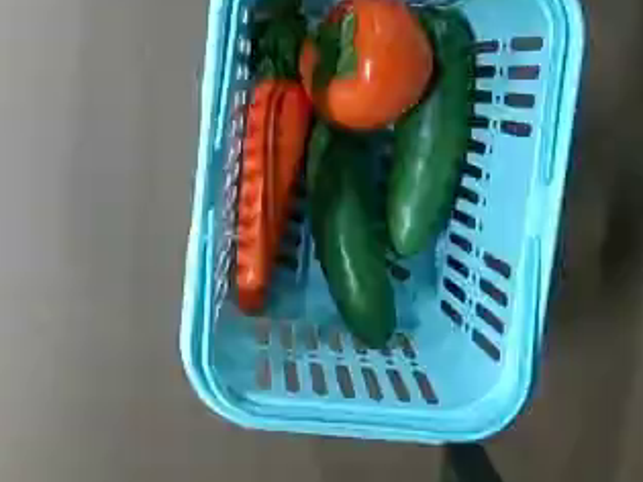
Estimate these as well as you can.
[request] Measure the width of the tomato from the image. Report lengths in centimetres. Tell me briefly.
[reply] About 8.5 centimeters across.
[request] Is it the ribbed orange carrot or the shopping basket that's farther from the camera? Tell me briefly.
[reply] the ribbed orange carrot
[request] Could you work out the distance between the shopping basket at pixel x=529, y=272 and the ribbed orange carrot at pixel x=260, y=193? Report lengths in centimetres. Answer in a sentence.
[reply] My estimate is 18.3 centimeters.
